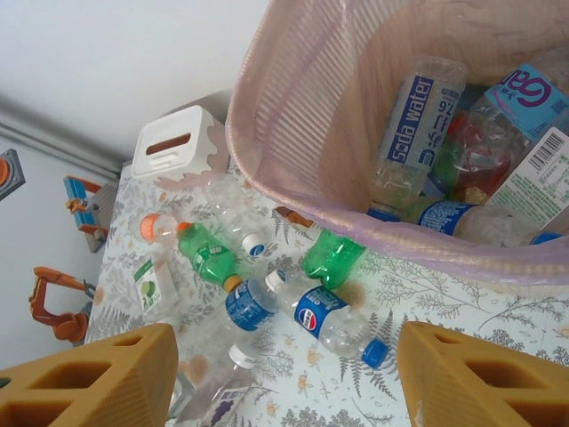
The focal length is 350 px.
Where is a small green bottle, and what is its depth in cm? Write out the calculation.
Location: (212, 260)
Opposite edges: (194, 269), (221, 242)
Apparent span = sqrt((221 - 194)**2 + (269 - 242)**2) = 38 px
Actual span ~ 6.0 cm
Depth = focal length * actual span / apparent span = 350 * 6.0 / 38 = 55.3 cm
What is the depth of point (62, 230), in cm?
84.1
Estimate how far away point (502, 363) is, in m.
0.071
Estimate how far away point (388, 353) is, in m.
0.415
